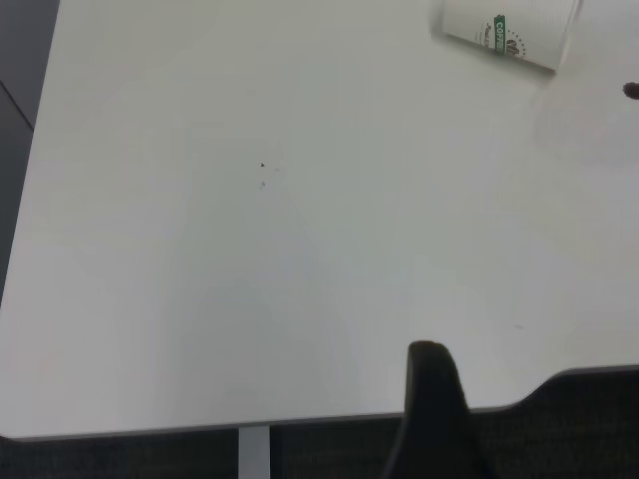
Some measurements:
Query: depth of the spot at [463, 308]
Result: 497 millimeters
Query: depth of the spot at [602, 316]
Result: 491 millimeters
Query: depth of the spot at [451, 156]
Result: 562 millimeters
Query: depth of the spot at [239, 436]
Result: 1179 millimeters
Query: depth of the spot at [576, 406]
Result: 1243 millimeters
Query: depth of the spot at [424, 57]
Result: 614 millimeters
Query: Let me know whether the spot at [504, 275] is farther from the camera than 300 millimeters. True or false?
Result: True
